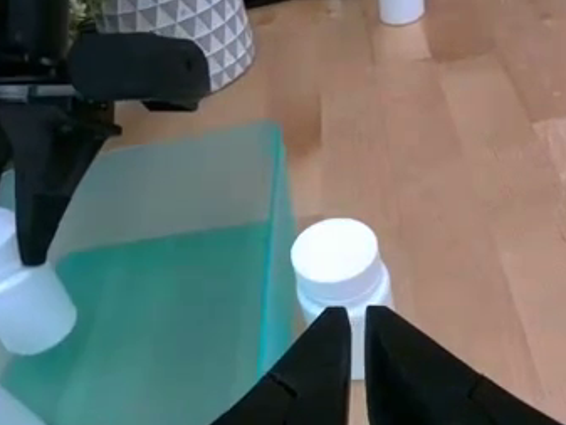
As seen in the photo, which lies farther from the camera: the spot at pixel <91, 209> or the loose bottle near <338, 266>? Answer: spot at pixel <91, 209>
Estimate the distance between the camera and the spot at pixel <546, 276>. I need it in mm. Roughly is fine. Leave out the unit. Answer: 270
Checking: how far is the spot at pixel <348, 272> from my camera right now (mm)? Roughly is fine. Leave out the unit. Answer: 217
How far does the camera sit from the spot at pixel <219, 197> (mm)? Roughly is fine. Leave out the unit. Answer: 340
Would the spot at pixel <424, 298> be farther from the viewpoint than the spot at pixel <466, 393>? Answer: yes
